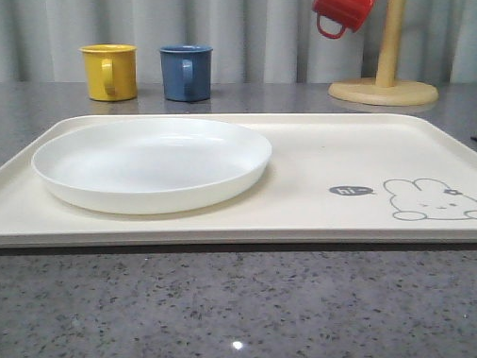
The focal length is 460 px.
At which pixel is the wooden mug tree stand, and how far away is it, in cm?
(385, 90), 66.2 cm
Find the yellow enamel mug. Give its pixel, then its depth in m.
(110, 69), 0.602 m
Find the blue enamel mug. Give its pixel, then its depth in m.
(186, 74), 0.605 m
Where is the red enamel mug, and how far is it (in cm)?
(349, 3), 60.5 cm
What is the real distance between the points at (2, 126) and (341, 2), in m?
0.587
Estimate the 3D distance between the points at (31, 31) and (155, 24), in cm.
24.2
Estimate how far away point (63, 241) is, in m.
0.260
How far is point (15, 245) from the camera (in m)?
0.261
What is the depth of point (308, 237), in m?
0.262
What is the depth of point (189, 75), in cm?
60.3
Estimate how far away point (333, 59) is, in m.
0.761
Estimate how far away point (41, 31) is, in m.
0.807
